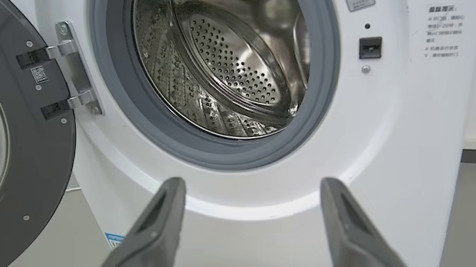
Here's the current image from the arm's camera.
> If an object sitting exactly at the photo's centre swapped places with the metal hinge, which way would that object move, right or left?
Left
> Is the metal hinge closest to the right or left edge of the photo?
Left
